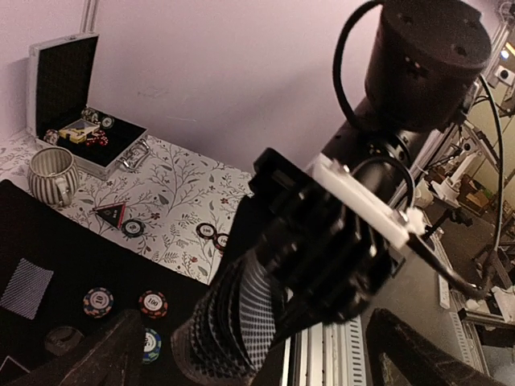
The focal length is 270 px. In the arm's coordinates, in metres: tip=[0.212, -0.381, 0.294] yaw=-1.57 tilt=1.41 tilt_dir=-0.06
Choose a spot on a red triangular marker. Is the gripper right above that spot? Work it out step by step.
Red triangular marker: at (111, 212)
Going straight down, the gripper lands at: (240, 344)
Gap right in the picture: about -0.175 m
Gap up in the picture: about 0.292 m
Picture right, in the arm's axes = (cos(yaw), sin(yaw)) = (cos(-1.57), sin(-1.57)) = (0.001, -1.000)
Picture up, in the arm's axes = (-sin(yaw), cos(yaw)) = (1.000, 0.001)
Move = gap right * picture right + gap up * picture up = -0.175 * (0.001, -1.000) + 0.292 * (1.000, 0.001) = (0.292, 0.175) m
New position = tip + move = (0.212, -0.381) + (0.292, 0.175) = (0.504, -0.206) m
Distance to move = sqrt(0.292^2 + 0.175^2) = 0.340 m
Lined up (within 0.02 m)? 0.340 >= 0.02, so no
